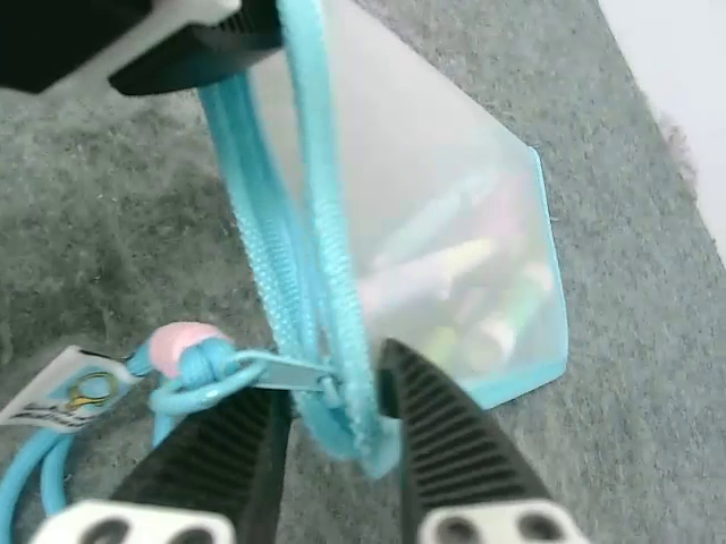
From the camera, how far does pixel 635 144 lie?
1.252 ft

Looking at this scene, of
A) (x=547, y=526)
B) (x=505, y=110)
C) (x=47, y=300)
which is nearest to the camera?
(x=547, y=526)

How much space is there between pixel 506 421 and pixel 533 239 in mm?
108

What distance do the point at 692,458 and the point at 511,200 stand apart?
7.39 inches

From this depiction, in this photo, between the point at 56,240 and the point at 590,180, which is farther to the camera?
the point at 590,180

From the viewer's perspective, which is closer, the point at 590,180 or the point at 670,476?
the point at 670,476

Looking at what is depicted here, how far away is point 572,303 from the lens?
0.977 ft

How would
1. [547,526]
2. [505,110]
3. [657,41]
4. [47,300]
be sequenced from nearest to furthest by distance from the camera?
[547,526] < [47,300] < [505,110] < [657,41]

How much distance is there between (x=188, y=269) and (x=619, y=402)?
0.242 meters

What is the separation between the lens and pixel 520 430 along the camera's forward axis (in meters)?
0.250

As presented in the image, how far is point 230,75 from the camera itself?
111mm

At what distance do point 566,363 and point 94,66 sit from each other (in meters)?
0.259

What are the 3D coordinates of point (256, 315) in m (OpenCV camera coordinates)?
(-0.047, 0.017, 0.205)

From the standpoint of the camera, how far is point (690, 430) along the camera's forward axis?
31.2 centimetres

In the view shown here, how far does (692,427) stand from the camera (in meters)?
0.314

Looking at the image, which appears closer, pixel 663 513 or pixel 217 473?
pixel 217 473

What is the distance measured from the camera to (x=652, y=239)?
1.174 ft

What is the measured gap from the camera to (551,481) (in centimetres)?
24.8

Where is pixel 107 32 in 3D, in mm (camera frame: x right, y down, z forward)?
(-43, -39, 84)

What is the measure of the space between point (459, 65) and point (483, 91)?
0.070 feet

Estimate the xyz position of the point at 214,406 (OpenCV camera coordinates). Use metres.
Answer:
(-0.031, 0.026, 0.100)

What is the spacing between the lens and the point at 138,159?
0.660 feet

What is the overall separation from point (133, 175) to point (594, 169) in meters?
0.288
